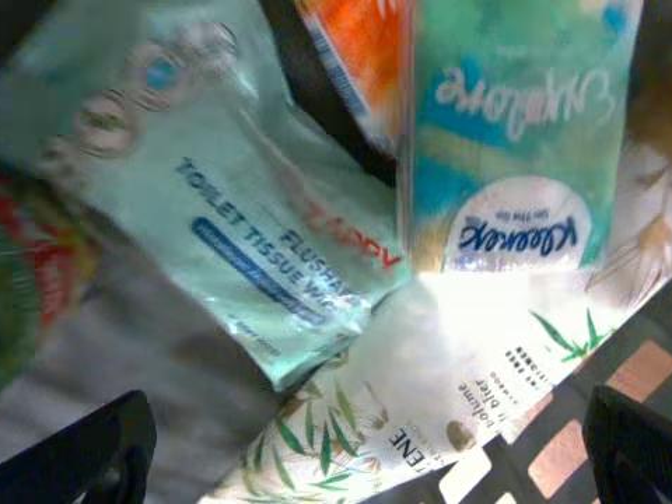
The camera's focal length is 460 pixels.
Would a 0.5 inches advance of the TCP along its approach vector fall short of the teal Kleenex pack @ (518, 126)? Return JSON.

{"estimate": true}

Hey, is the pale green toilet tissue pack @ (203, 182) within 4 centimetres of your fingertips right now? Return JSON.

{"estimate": false}

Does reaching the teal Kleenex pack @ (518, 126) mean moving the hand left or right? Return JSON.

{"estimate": "right"}

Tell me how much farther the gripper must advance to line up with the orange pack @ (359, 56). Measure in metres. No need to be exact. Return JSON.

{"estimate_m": 0.07}

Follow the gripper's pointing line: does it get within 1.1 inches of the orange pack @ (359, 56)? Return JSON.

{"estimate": false}

